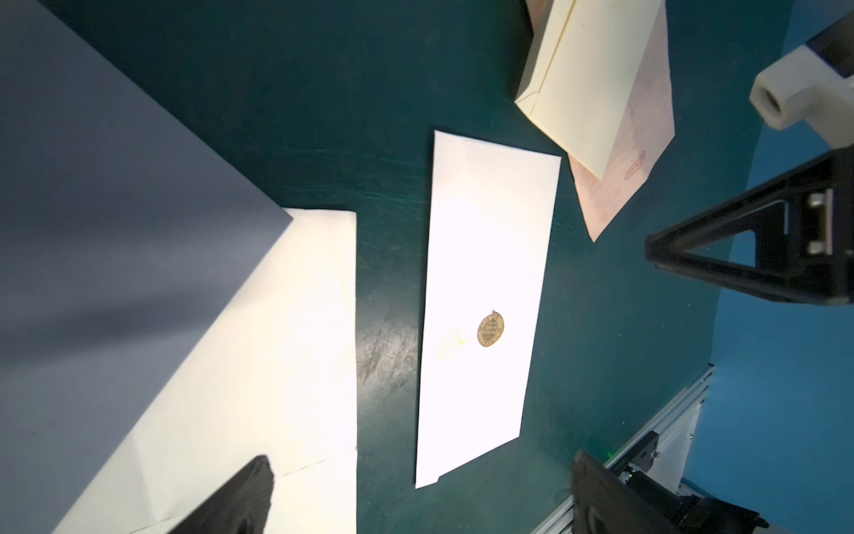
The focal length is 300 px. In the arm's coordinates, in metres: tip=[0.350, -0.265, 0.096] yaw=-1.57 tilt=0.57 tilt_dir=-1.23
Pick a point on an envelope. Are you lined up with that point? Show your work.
Envelope: pixel (591, 38)
Spot straight below the gripper: (344, 350)
Gap right in the image ≈ 0.175 m
Gap up in the image ≈ 0.168 m
Image right, in the arm's axes = (cos(yaw), sin(yaw)) = (cos(-1.57), sin(-1.57)) = (0.001, -1.000)
Image up, in the arm's axes = (-sin(yaw), cos(yaw)) = (1.000, 0.001)
Move = gap right * image right + gap up * image up = 0.175 * (0.001, -1.000) + 0.168 * (1.000, 0.001) = (0.168, -0.175) m
Goal = tip + move = (0.350, -0.265) + (0.168, -0.175) = (0.518, -0.440) m
Distance to move = sqrt(0.168^2 + (-0.175)^2) = 0.243 m
Lined up (within 0.02 m)? 0.243 >= 0.02, so no
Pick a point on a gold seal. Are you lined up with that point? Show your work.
Gold seal: pixel (490, 329)
Spot straight below the gripper: (344, 350)
Gap right in the image ≈ 0.106 m
Gap up in the image ≈ -0.012 m, after correcting for the viewing angle (in raw pixels, the point is above the landing spot)
Image right, in the arm's axes = (cos(yaw), sin(yaw)) = (cos(-1.57), sin(-1.57)) = (0.001, -1.000)
Image up, in the arm's axes = (-sin(yaw), cos(yaw)) = (1.000, 0.001)
Move = gap right * image right + gap up * image up = 0.106 * (0.001, -1.000) + (-0.012) * (1.000, 0.001) = (-0.012, -0.106) m
Goal = tip + move = (0.350, -0.265) + (-0.012, -0.106) = (0.338, -0.371) m
Distance to move = sqrt((-0.012)^2 + (-0.106)^2) = 0.107 m
Lined up (within 0.02 m)? 0.107 >= 0.02, so no
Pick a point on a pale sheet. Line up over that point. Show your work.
Pale sheet: pixel (493, 182)
Spot straight below the gripper: (344, 350)
Gap right in the image ≈ 0.099 m
Gap up in the image ≈ 0.082 m
Image right, in the arm's axes = (cos(yaw), sin(yaw)) = (cos(-1.57), sin(-1.57)) = (0.001, -1.000)
Image up, in the arm's axes = (-sin(yaw), cos(yaw)) = (1.000, 0.001)
Move = gap right * image right + gap up * image up = 0.099 * (0.001, -1.000) + 0.082 * (1.000, 0.001) = (0.082, -0.099) m
Goal = tip + move = (0.350, -0.265) + (0.082, -0.099) = (0.432, -0.364) m
Distance to move = sqrt(0.082^2 + (-0.099)^2) = 0.129 m
Lined up before moving (within 0.02 m)? 0.129 >= 0.02, so no
